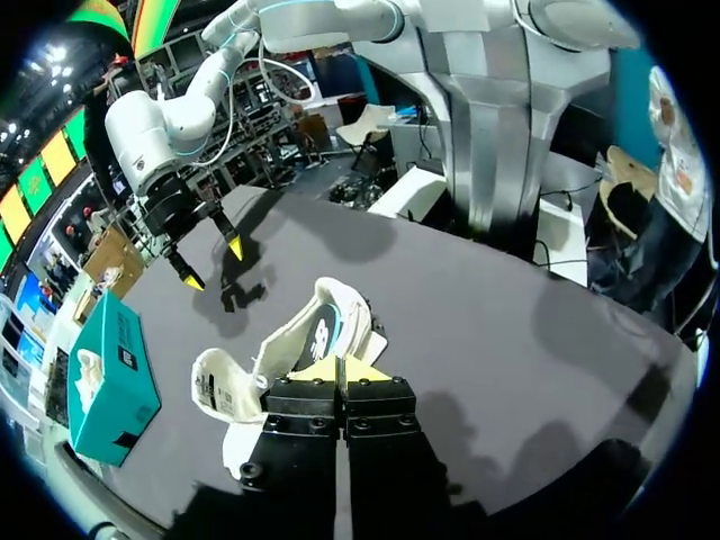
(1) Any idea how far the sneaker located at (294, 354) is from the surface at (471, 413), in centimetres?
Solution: 23.0 cm
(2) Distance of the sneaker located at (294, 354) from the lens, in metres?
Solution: 0.275 m
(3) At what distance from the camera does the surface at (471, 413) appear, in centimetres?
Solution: 21.8 cm
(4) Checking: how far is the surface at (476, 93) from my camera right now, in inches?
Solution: 14.1 in
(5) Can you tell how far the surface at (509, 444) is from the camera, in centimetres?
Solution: 17.3 cm
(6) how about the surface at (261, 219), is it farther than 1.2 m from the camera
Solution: No
